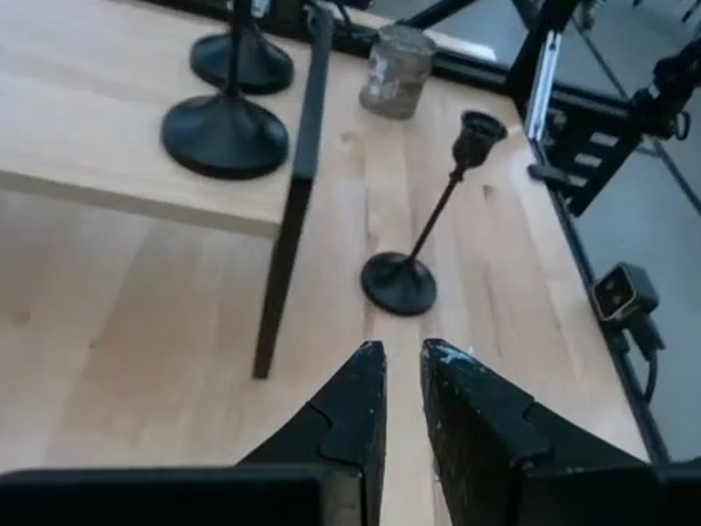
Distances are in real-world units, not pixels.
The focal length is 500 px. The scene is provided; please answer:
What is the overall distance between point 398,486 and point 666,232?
8.193 ft

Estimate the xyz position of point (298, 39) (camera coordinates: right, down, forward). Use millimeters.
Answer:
(-75, -321, 716)

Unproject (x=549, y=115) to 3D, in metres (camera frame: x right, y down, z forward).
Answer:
(0.318, -0.235, 0.791)

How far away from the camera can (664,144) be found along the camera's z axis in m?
3.001

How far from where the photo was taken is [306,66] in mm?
357

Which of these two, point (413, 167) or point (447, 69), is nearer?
point (413, 167)

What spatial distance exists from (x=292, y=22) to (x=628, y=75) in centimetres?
328.2

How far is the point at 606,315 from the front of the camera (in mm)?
462

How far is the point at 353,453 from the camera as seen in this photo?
60 mm

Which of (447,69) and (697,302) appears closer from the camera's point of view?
(447,69)

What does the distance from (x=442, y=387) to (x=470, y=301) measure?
14.61 inches

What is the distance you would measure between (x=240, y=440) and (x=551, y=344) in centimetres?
28.0

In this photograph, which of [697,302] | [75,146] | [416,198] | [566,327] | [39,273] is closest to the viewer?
[75,146]

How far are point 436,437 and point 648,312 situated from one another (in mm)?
423

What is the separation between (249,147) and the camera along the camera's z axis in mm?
257

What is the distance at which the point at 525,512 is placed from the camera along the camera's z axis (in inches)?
2.25

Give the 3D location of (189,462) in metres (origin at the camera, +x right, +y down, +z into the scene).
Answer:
(-0.096, 0.119, 0.294)

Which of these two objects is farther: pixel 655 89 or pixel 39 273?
pixel 655 89

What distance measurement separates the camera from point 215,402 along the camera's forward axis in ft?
1.062

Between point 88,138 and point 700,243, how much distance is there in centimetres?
275.2

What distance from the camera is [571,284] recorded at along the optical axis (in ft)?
1.642

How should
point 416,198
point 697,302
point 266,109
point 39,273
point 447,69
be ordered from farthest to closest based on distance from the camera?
point 697,302 > point 447,69 > point 416,198 > point 39,273 > point 266,109

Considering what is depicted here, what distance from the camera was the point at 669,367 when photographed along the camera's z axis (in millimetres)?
1716
